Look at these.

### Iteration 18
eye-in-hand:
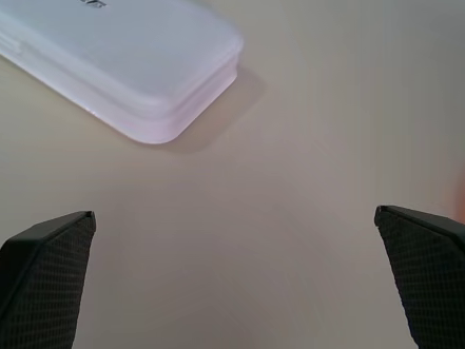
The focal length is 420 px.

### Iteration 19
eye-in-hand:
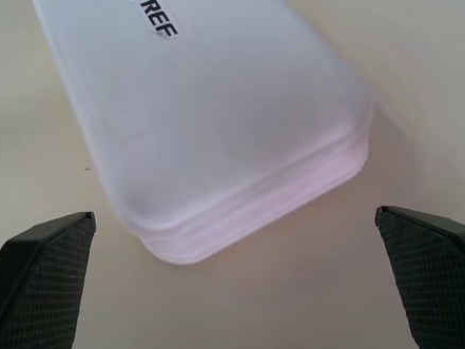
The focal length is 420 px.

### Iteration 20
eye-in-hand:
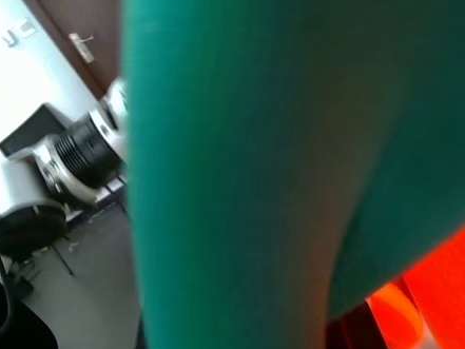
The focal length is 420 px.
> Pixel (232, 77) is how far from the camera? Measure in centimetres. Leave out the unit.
5.1
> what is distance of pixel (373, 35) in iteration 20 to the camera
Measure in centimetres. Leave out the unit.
5.4
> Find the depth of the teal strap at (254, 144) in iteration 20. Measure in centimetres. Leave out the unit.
5.1
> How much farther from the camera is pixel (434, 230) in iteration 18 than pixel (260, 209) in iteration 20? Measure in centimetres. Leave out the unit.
2.9
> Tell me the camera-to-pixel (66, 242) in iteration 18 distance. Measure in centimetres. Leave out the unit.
8.1
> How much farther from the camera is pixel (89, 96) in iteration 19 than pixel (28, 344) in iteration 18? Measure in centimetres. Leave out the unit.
7.4
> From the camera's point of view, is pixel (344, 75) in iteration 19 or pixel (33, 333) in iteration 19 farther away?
pixel (344, 75) in iteration 19
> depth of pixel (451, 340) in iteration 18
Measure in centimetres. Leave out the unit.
7.4
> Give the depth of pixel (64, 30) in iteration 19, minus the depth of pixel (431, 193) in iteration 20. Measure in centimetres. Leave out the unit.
9.6
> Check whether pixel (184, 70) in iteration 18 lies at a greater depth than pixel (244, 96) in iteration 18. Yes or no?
no
